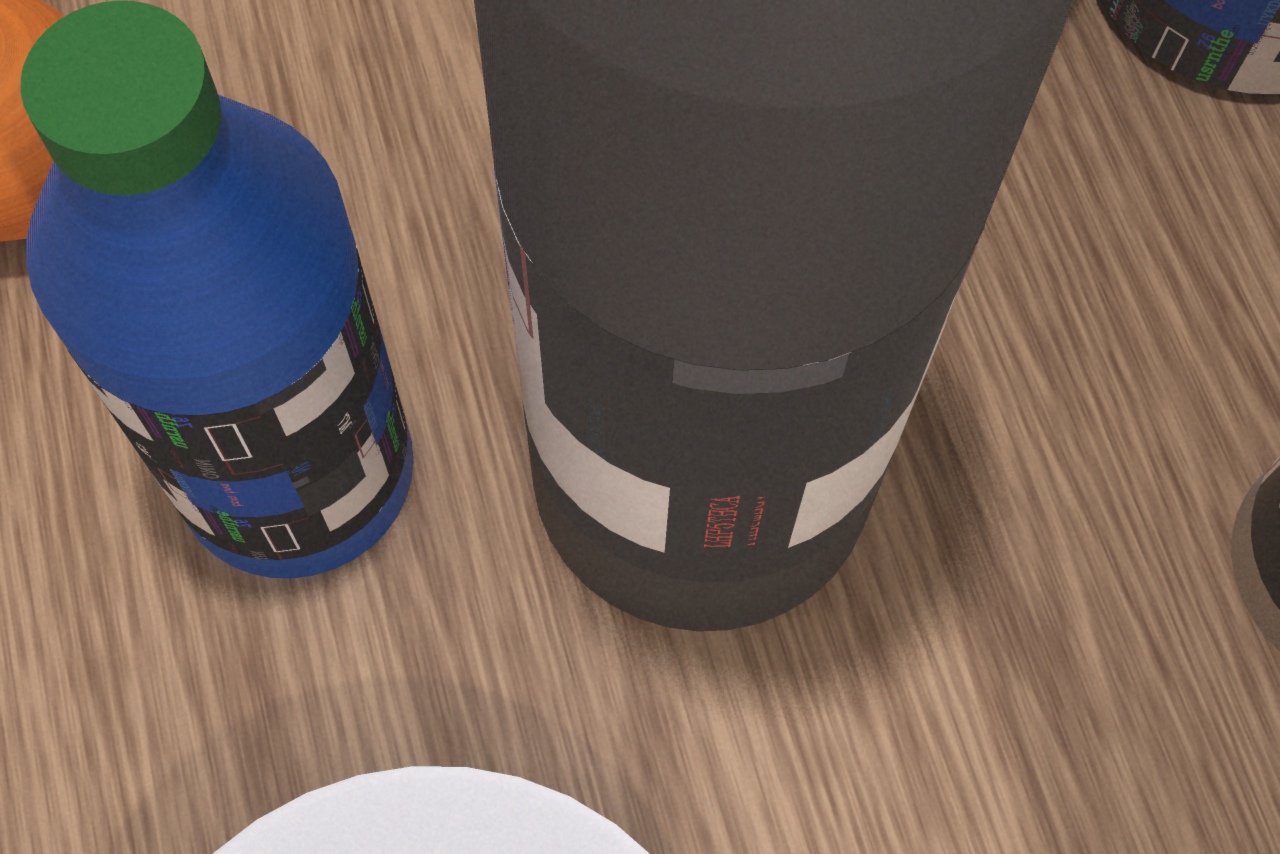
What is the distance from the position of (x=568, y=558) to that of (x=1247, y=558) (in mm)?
168

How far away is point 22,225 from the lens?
1.437 feet

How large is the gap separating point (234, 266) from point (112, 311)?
2.4cm

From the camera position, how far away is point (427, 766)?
16.22 inches

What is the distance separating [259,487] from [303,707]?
2.81 inches

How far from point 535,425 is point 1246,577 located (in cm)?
18.6

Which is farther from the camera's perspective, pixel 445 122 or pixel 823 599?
pixel 445 122

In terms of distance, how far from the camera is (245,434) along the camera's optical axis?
1.135 feet

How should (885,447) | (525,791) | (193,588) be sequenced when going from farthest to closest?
(193,588), (525,791), (885,447)

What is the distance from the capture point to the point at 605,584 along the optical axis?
416 mm

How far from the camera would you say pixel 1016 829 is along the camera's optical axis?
0.41 meters

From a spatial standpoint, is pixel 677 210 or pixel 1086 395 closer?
pixel 677 210

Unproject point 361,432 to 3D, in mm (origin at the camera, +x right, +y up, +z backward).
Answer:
(-62, -1, -381)

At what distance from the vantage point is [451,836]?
1.292ft

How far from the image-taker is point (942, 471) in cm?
44.4

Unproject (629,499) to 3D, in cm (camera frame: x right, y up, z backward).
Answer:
(-0.2, -1.5, -35.3)

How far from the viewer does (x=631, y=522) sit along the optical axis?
365 millimetres

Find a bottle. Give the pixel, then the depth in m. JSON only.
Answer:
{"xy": [212, 295], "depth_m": 0.309}
